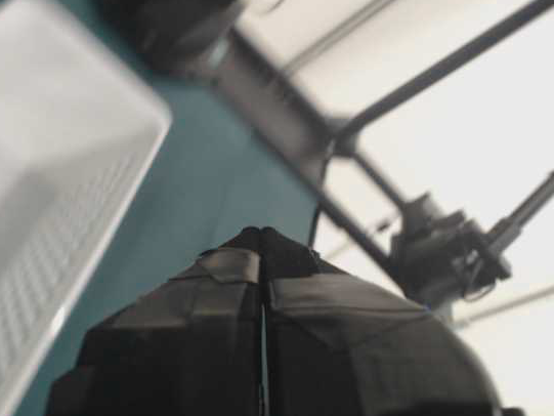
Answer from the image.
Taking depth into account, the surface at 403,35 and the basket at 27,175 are 92 cm apart.
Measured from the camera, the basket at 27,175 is 52 cm away.
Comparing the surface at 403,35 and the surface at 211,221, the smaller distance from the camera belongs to the surface at 211,221.
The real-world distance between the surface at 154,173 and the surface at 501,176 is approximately 94 cm.
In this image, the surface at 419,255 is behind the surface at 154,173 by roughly 24 cm.
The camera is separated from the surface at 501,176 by 136 cm.
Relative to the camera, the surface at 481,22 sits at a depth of 121 cm.
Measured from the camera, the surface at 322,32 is 129 cm away.
